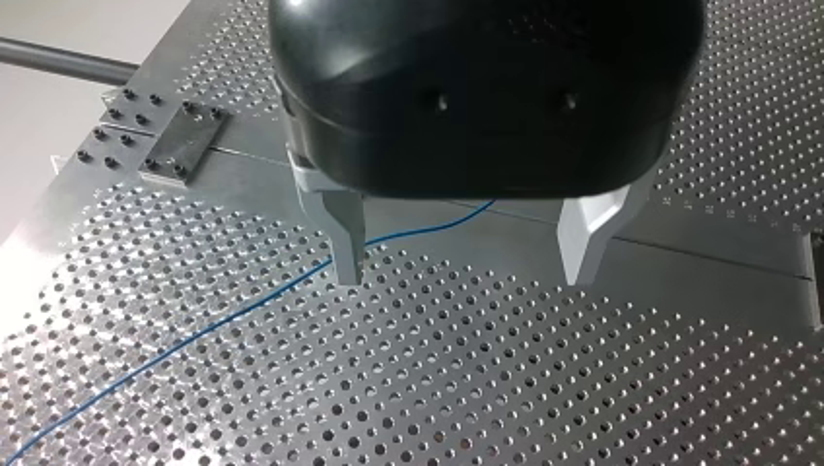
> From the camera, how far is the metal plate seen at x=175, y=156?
approximately 57.5 centimeters
